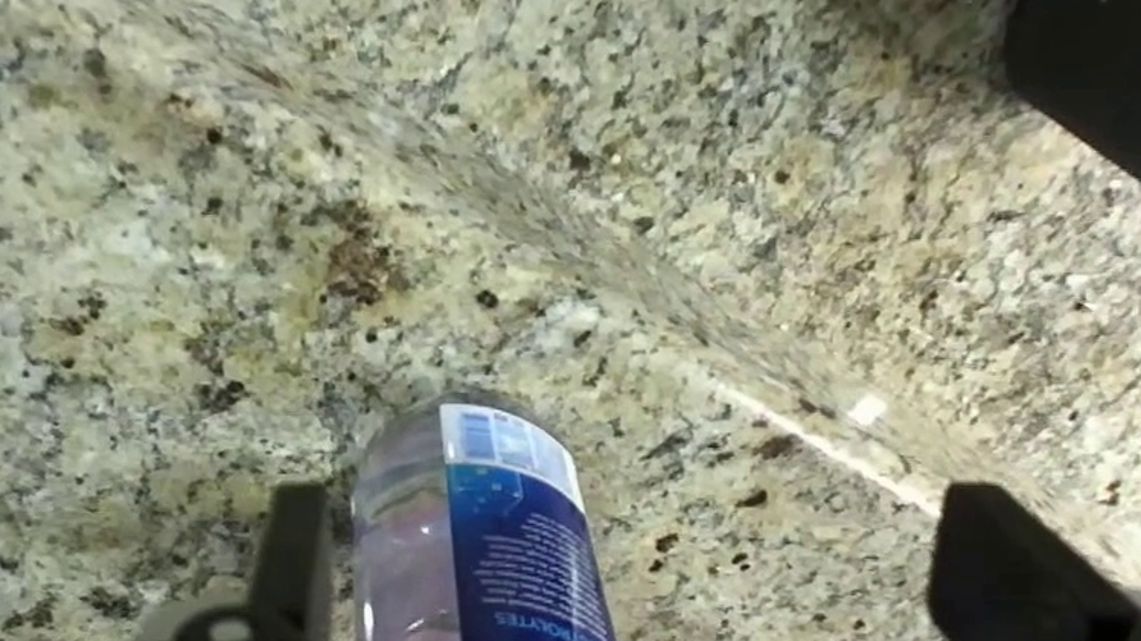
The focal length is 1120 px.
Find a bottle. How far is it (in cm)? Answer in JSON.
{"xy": [480, 602], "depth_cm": 27.8}
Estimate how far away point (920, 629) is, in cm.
44.8
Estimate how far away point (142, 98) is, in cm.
30.5
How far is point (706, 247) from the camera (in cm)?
47.4
